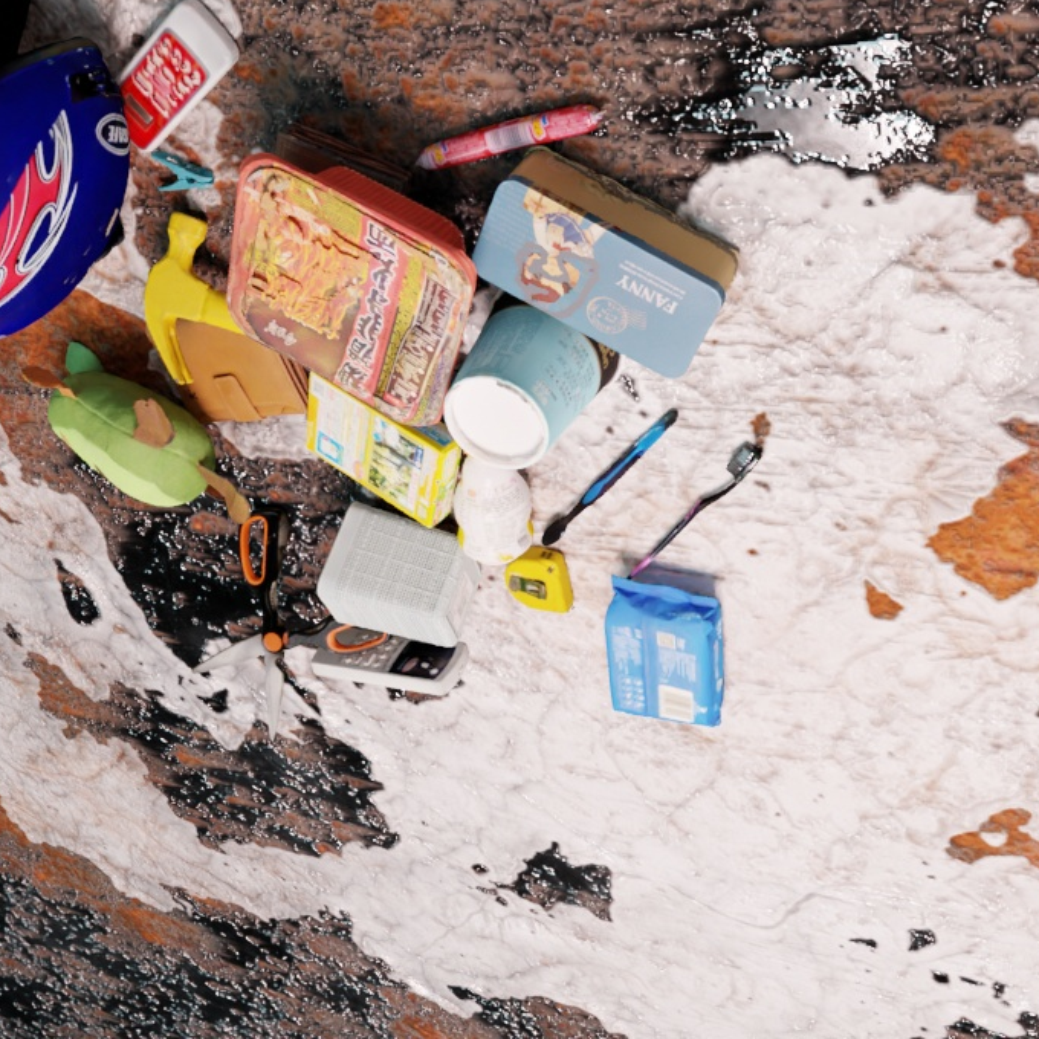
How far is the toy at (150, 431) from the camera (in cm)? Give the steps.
Endpoints: (25, 369), (248, 517)
True size ≈ 23.2 cm
Apparent size = √((248 - 25)² + (517 - 369)²) = 268 px
Focal length ≈ 1400 px
Depth = focal length × true size / apparent size = 1400 × 23.2 / 268 = 121.2 cm
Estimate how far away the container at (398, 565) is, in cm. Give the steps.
Endpoints: (328, 556), (466, 601)
True size ≈ 12.4 cm
Apparent size = √((466 - 328)² + (601 - 556)²) = 145 px
Depth = focal length × true size / apparent size = 1400 × 12.4 / 145 = 119.7 cm
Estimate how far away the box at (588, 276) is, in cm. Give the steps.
Endpoints: (490, 202), (715, 320)
True size ≈ 17.2 cm
Apparent size = √((715 - 490)² + (320 - 202)²) = 254 px
Depth = focal length × true size / apparent size = 1400 × 17.2 / 254 = 94.8 cm
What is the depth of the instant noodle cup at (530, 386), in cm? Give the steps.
Endpoints: (564, 323), (486, 460)
True size ≈ 11.3 cm
Apparent size = √((564 - 486)² + (460 - 323)²) = 158 px
Depth = focal length × true size / apparent size = 1400 × 11.3 / 158 = 100.1 cm
